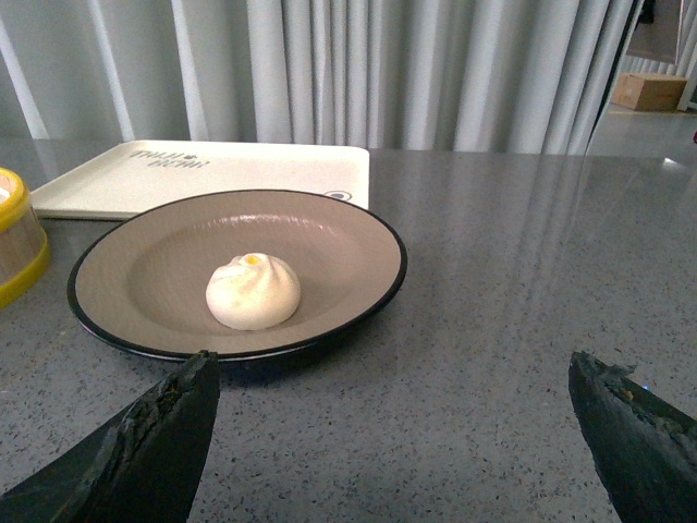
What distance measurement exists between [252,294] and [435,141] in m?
0.58

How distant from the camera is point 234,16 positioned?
2.130ft

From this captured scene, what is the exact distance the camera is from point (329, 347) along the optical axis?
29.1 cm

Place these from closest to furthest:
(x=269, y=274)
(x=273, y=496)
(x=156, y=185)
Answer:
(x=273, y=496) → (x=269, y=274) → (x=156, y=185)

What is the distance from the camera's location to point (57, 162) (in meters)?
0.63

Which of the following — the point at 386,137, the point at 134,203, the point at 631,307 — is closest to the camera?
the point at 631,307

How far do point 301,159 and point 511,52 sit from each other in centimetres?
36.8

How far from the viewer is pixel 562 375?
27.4 cm

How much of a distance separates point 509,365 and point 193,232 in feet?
0.85

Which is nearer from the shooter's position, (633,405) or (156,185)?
(633,405)

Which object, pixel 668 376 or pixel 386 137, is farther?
pixel 386 137

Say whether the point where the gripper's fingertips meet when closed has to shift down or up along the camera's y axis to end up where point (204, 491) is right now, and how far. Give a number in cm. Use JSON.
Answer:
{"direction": "down", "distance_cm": 8.3}

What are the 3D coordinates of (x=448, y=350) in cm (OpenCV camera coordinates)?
(6.7, 5.6, 29.1)

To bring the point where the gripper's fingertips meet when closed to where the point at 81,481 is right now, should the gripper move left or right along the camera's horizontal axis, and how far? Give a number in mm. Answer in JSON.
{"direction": "left", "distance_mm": 46}

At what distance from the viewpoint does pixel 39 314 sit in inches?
12.48

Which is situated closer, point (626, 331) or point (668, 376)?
point (668, 376)

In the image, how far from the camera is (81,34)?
66.6 cm

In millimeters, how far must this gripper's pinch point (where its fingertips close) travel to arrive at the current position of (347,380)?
171

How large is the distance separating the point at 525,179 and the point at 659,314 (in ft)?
1.04

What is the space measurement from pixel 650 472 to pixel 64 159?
0.77 meters

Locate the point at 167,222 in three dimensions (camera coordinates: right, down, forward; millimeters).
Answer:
(-146, -35, 347)

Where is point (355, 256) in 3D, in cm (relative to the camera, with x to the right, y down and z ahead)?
(0.5, -0.8, 32.7)

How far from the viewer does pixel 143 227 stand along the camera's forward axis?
0.33m

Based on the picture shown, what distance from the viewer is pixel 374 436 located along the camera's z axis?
23.0 cm

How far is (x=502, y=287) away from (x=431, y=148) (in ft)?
1.45

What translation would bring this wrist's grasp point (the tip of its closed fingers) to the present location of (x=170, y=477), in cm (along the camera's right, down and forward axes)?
(-4.1, 1.6, -2.2)

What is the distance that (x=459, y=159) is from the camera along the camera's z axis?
67.8cm
